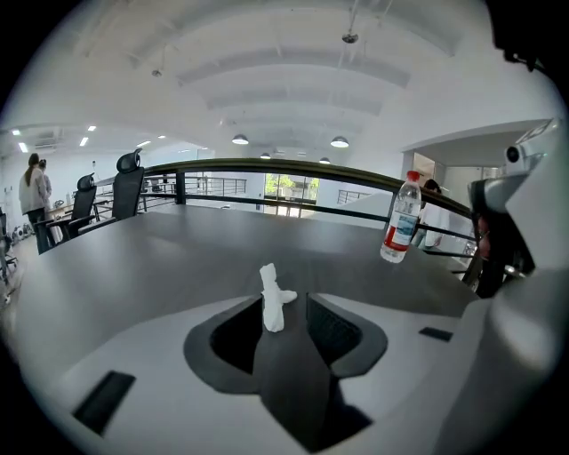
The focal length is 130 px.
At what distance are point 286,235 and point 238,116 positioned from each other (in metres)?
5.730

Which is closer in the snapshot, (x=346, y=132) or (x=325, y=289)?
(x=325, y=289)

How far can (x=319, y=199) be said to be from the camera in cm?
624.0

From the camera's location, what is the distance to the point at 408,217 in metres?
0.240

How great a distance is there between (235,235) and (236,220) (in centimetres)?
14.6

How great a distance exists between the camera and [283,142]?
5127 mm

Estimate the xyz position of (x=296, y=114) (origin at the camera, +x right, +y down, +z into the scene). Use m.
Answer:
(0.399, -3.866, 3.694)

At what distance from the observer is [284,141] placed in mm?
5125

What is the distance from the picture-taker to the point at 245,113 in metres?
3.766

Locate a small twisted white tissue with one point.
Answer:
(273, 298)

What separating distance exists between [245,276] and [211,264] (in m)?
0.077

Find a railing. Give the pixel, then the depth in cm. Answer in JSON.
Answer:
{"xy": [293, 170], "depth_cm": 64.7}

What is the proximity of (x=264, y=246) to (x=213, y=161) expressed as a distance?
2.142 ft

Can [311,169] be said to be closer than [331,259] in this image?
No

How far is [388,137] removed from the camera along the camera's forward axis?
2.642 metres

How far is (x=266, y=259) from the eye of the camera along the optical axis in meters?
0.273

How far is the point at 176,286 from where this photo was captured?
0.538ft

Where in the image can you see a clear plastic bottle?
[402,218]

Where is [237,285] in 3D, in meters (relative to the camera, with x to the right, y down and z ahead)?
(-0.073, 0.089, 0.193)

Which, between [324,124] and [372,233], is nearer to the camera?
[372,233]
